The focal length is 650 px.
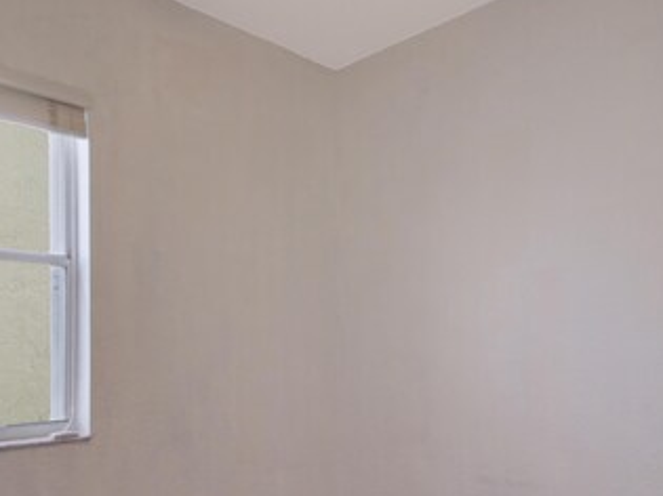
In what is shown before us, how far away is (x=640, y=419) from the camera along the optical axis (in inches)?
112

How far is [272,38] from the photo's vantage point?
3.88 m

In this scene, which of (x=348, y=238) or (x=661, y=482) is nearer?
(x=661, y=482)

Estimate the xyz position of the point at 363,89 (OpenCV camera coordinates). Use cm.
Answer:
(18, -96, 417)

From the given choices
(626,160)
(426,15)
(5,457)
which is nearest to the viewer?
(5,457)

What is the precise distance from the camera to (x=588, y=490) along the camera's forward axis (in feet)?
9.67

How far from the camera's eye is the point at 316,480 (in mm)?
3810

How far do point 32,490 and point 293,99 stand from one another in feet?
8.58

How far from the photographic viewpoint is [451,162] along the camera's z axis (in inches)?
144

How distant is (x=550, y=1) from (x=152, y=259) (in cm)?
229

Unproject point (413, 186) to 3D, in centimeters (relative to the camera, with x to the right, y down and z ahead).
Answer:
(46, -34, 382)

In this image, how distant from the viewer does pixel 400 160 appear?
3.90m

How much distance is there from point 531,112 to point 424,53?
31.2 inches

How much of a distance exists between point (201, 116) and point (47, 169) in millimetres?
859

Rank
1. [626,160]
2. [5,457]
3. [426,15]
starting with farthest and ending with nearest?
[426,15]
[626,160]
[5,457]

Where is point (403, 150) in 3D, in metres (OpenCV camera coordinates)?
(0.40, -0.55, 3.90)

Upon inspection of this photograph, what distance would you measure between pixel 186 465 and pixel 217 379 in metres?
0.47

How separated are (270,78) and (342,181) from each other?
77 cm

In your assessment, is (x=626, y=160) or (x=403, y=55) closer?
(x=626, y=160)

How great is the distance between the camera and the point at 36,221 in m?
2.91

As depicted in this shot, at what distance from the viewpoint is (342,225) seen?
4.18m

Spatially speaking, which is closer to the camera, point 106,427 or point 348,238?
point 106,427

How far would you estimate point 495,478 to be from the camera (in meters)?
3.25
